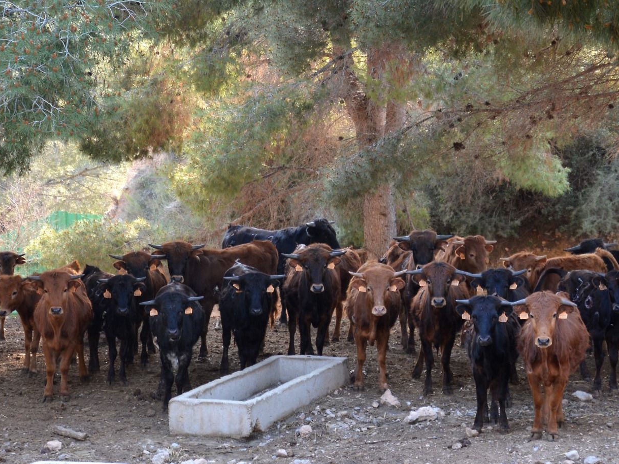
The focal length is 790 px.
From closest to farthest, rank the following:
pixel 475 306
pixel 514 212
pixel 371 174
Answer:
pixel 475 306 → pixel 371 174 → pixel 514 212

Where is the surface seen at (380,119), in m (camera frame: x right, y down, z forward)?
(1.39, -2.23, 15.59)

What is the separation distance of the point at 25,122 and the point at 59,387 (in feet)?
11.9

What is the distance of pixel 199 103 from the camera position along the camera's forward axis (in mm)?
16145

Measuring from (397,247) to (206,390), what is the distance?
5.69m

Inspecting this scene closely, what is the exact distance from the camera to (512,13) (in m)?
8.00

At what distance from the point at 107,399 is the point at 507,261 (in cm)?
628

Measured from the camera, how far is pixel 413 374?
10445 millimetres

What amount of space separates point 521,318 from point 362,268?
3.40m

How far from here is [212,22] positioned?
1380cm

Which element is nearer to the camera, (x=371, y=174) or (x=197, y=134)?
(x=371, y=174)

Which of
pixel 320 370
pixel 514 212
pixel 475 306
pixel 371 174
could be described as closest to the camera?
pixel 475 306

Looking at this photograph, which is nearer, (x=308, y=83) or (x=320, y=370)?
(x=320, y=370)

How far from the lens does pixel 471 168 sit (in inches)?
704

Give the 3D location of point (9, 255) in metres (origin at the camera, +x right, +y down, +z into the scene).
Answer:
(-5.00, 0.39, 13.14)

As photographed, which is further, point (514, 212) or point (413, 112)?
point (514, 212)

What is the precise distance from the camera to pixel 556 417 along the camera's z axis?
25.4ft

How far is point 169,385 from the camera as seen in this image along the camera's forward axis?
933cm

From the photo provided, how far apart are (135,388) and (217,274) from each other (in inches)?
107

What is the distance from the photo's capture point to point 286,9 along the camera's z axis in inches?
494

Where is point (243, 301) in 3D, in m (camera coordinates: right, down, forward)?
(-0.86, 0.92, 10.38)

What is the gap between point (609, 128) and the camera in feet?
47.0

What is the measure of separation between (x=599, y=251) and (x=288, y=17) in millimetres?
6262
